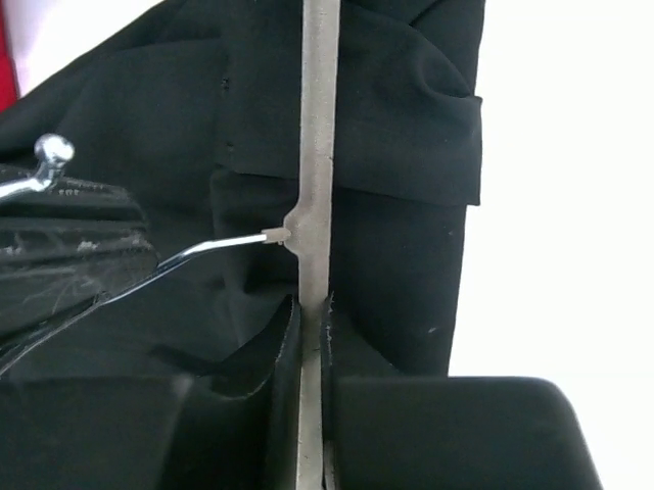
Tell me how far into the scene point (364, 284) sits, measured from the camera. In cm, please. The distance between the lens and point (364, 284) is 15.9 centimetres.
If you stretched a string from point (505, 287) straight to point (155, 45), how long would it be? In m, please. The Euclidean distance from point (505, 287) to point (155, 45) measures 0.188 metres.
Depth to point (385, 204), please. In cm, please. Point (385, 204) lies at roughly 15.8 centimetres from the camera.
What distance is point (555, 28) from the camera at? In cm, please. Measured from the camera, point (555, 28) is 14.2 centimetres away.
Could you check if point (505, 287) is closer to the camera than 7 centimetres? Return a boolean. False
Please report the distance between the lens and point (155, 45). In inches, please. In this image, the depth of point (155, 45) is roughly 7.1 inches.
